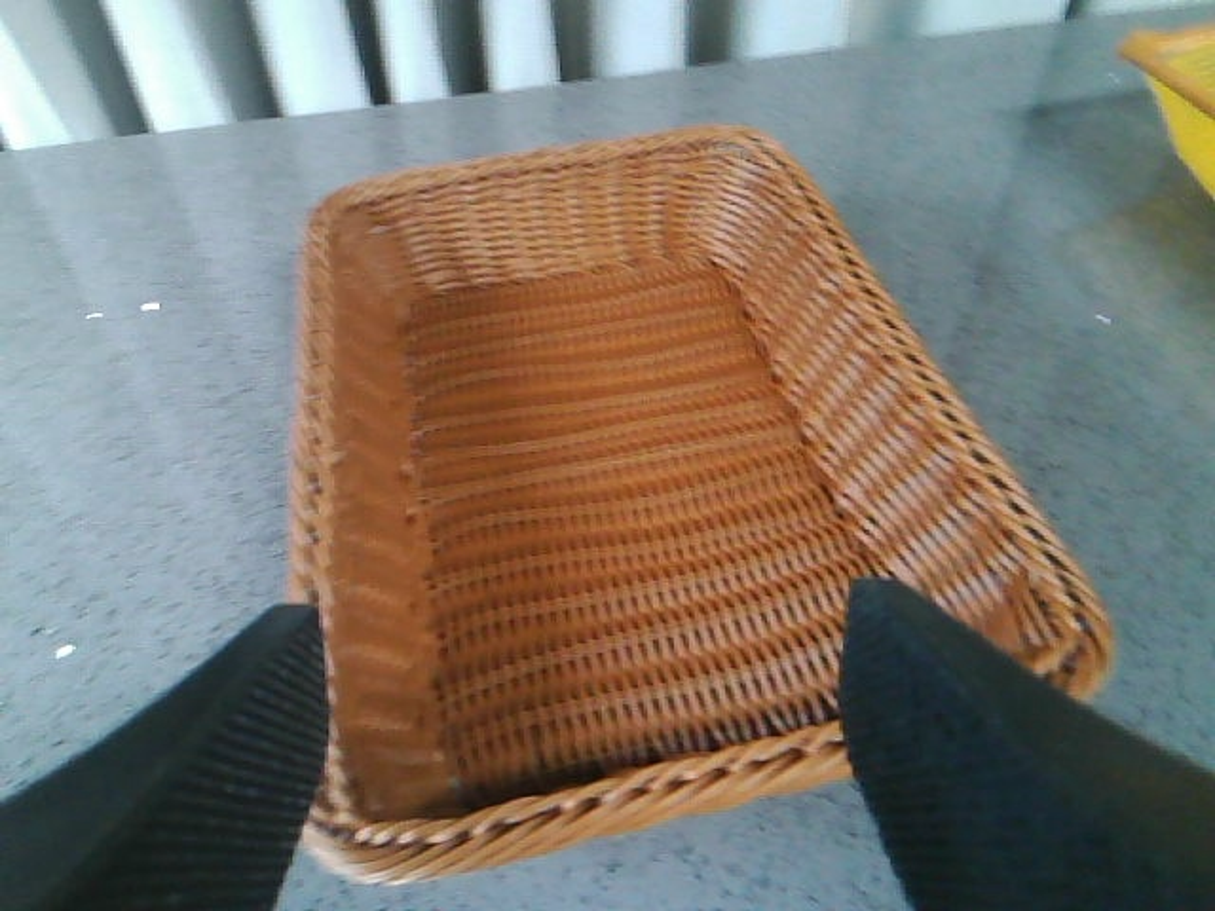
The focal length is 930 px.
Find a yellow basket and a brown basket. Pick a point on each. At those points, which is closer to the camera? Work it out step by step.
Yellow basket: pixel (1174, 57), depth: about 51.7 cm
Brown basket: pixel (621, 409), depth: about 42.3 cm
Depths: 42.3 < 51.7
Closer: brown basket
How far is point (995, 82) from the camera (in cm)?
65.0
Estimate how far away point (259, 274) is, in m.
0.52
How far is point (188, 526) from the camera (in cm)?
39.9
